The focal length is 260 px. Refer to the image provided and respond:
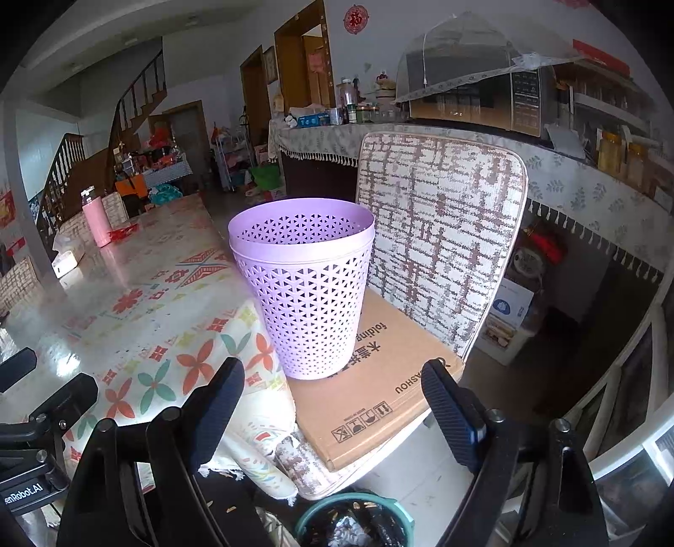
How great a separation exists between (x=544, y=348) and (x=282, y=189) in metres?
3.177

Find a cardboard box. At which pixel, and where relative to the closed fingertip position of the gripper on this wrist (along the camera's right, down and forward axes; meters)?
(371, 391), offset (0.063, 0.133, 0.276)

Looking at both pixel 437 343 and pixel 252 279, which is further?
pixel 437 343

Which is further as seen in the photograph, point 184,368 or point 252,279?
point 252,279

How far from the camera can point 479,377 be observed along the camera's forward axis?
2.959 ft

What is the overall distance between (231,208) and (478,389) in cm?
318.5

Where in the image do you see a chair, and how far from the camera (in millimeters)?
(438, 236), 484 millimeters

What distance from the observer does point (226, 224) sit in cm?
257.4

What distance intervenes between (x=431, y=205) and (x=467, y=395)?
471mm

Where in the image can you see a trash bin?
(354, 524)

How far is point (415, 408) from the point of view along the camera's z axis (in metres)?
0.373

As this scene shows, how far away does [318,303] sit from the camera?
0.319 meters

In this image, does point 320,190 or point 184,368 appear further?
point 320,190

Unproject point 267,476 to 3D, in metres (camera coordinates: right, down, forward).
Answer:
(-0.082, 0.233, 0.257)

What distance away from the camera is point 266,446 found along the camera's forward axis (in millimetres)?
391

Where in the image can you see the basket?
(306, 286)

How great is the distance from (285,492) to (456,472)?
59.9 cm

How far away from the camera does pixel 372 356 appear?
46.8cm

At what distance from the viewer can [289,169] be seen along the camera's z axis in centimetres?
170.9

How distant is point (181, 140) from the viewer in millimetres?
3653

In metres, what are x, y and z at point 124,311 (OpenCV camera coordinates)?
(-0.276, 0.027, 0.261)
